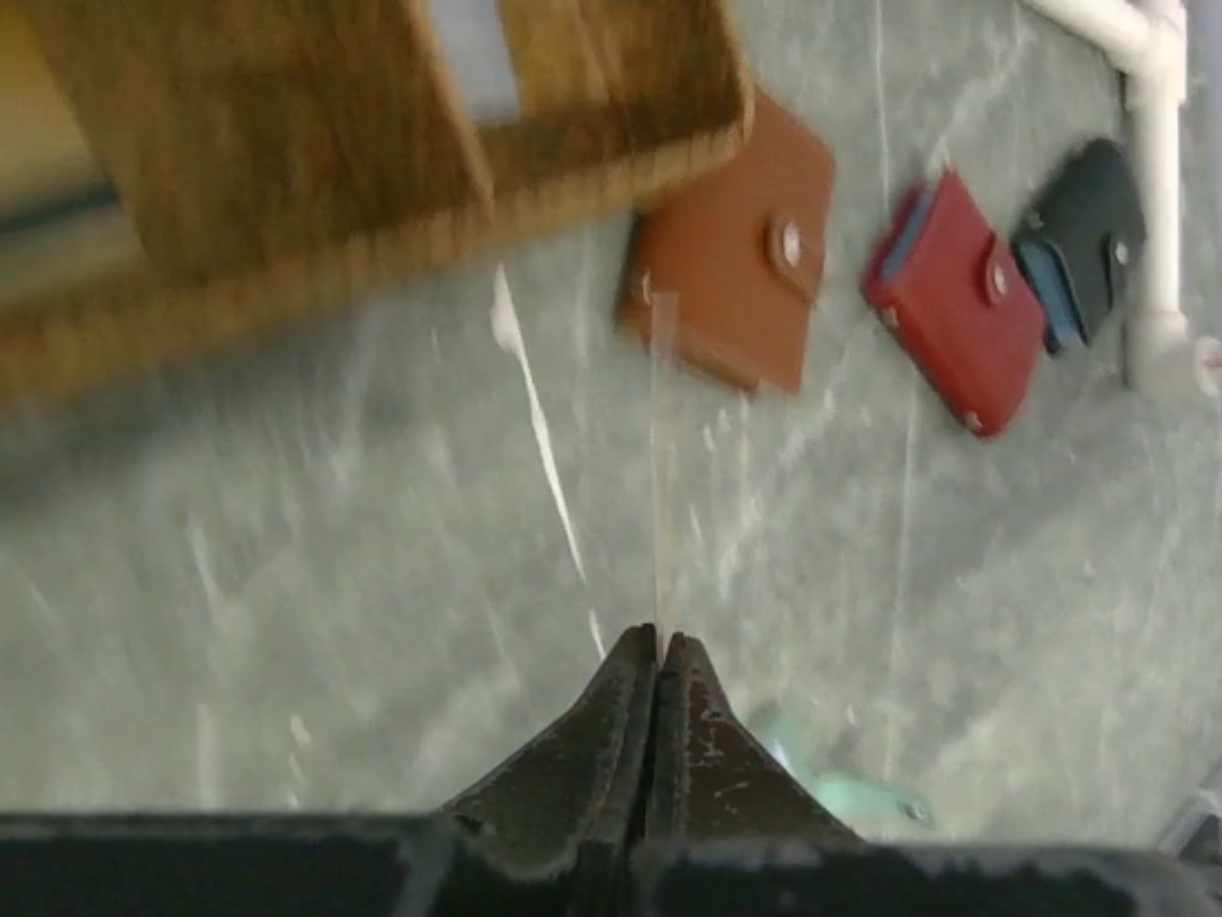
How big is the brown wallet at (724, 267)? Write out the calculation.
Actual size ≈ 10.5 cm
Edge pixels: (703, 372), (761, 91)
Apparent size = sqrt((761 - 703)^2 + (372 - 91)^2) = 287 px
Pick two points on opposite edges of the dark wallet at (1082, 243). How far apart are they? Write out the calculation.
Actual size ≈ 8.6 cm
Edge pixels: (1057, 167), (1108, 319)
Apparent size = sqrt((1108 - 1057)^2 + (319 - 167)^2) = 160 px
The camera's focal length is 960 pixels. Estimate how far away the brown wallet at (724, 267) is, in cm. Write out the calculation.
Distance from the camera = focal length * actual size / apparent size = 960 * 10.5 / 287 = 35.1 cm
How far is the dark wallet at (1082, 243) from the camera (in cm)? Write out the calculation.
Distance from the camera = focal length * actual size / apparent size = 960 * 8.6 / 160 = 51.6 cm
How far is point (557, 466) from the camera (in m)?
0.316
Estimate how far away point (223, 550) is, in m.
0.248
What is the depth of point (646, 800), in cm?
8.5
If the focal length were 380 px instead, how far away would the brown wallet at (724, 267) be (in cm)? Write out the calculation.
Distance from the camera = focal length * actual size / apparent size = 380 * 10.5 / 287 = 13.9 cm
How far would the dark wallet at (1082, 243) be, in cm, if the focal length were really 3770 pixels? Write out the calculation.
Distance from the camera = focal length * actual size / apparent size = 3770 * 8.6 / 160 = 202.6 cm
